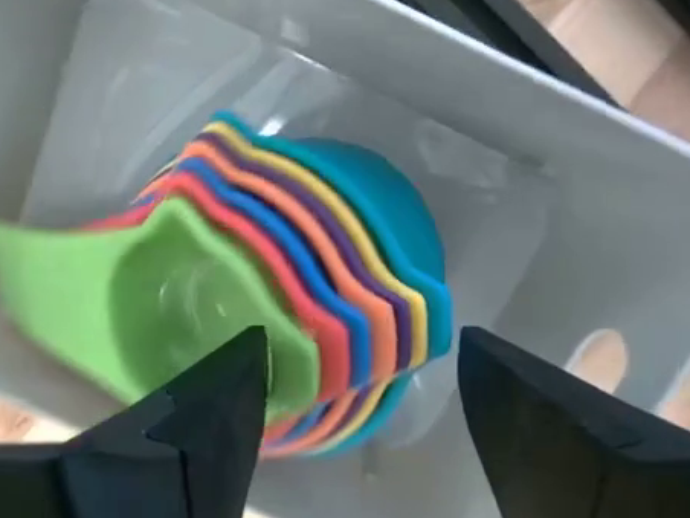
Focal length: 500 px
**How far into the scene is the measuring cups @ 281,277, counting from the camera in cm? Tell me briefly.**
11.2cm from the camera.

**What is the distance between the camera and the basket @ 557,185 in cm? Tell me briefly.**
It's 17.7cm away.

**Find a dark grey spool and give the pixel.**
I can't see the dark grey spool here.

